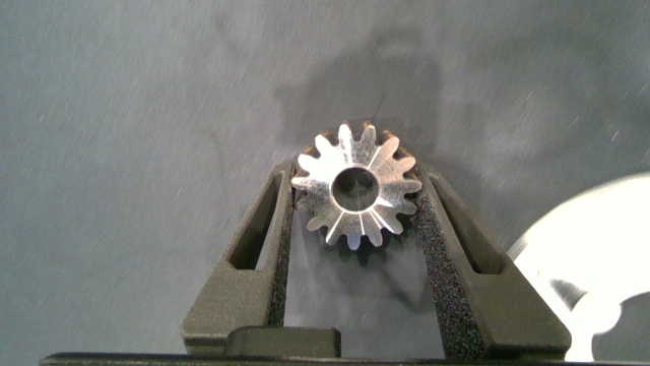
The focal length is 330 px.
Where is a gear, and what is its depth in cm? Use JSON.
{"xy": [355, 184], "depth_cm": 12.2}
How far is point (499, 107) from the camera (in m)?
0.121
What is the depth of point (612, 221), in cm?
12.1
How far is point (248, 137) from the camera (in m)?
0.131
